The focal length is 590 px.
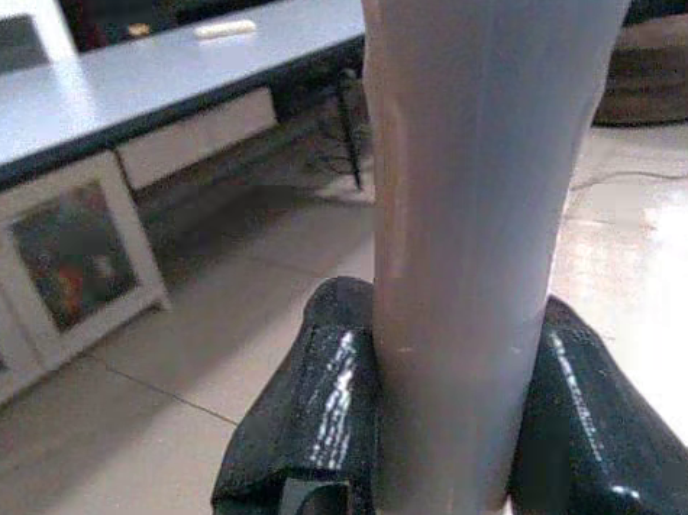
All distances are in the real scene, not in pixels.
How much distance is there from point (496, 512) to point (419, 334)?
36mm

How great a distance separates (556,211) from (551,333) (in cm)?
2.1

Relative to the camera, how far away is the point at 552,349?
73mm

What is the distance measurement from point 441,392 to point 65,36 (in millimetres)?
1454

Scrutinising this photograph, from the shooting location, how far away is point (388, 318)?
6.8cm

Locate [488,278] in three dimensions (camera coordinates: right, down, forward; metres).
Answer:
(0.015, 0.002, 0.060)

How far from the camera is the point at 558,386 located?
0.069m

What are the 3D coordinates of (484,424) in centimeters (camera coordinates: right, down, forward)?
(1.7, 2.0, 7.1)

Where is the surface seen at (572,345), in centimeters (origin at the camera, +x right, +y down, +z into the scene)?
(2.9, 1.1, 7.3)

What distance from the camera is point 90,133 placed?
65.2 cm

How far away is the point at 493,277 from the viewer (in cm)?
6.0

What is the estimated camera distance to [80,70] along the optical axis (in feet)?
3.467

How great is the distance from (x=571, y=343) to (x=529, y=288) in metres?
0.015

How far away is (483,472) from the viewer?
3.00 inches

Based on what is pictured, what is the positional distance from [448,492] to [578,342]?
0.086ft

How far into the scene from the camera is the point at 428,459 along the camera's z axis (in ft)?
0.246

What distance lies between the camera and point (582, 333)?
75mm

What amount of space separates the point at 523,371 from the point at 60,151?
2.161 feet
